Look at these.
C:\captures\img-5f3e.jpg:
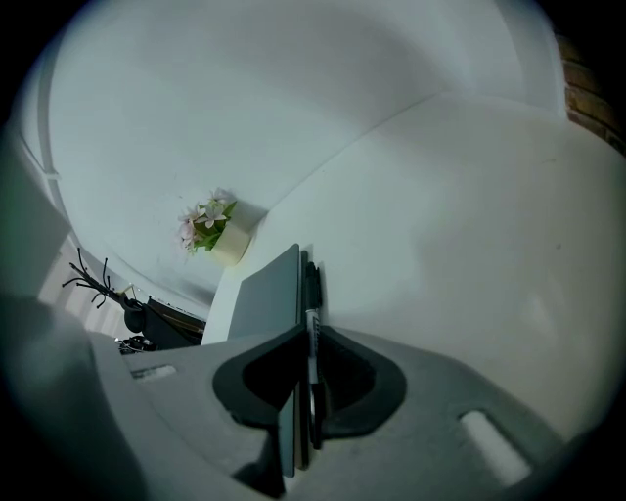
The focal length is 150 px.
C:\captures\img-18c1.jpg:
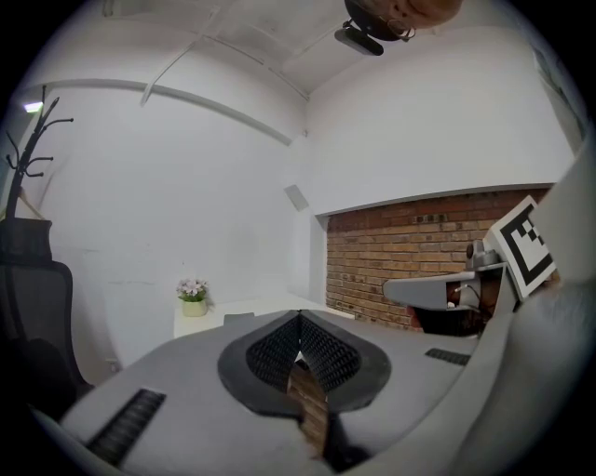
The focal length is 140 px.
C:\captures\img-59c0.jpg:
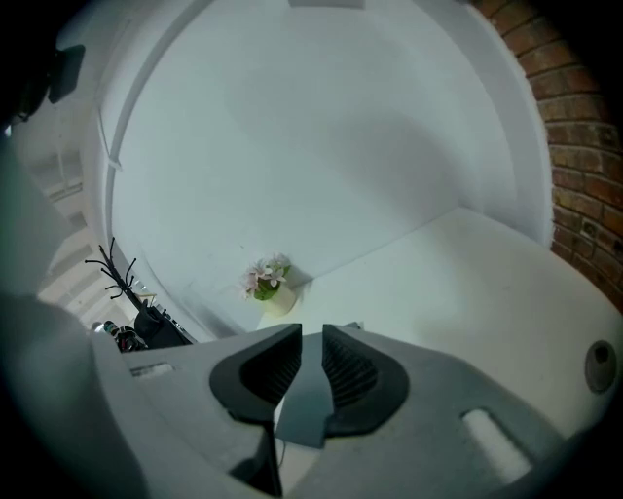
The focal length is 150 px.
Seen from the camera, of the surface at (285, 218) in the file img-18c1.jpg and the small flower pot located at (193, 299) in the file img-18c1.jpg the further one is the surface at (285, 218) in the file img-18c1.jpg.
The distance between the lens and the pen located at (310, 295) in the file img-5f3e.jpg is 0.136 meters.
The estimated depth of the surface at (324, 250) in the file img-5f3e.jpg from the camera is 0.171 meters.
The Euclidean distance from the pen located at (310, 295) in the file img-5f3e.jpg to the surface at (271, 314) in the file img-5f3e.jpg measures 0.052 meters.
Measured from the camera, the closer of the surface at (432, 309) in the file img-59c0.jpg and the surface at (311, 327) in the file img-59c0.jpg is the surface at (432, 309) in the file img-59c0.jpg.
